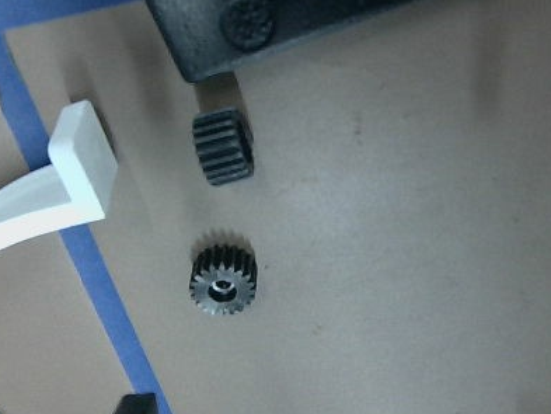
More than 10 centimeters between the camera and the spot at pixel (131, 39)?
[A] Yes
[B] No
[A]
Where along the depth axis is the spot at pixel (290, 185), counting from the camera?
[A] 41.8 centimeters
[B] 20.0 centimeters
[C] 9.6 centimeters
[B]
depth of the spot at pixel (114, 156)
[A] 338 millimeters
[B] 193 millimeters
[B]
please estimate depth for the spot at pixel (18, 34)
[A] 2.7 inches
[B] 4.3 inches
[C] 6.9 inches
[C]
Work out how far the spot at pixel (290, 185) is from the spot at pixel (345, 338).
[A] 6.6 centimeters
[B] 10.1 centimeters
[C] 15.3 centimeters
[A]
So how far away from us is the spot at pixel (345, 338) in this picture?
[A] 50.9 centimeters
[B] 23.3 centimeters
[B]
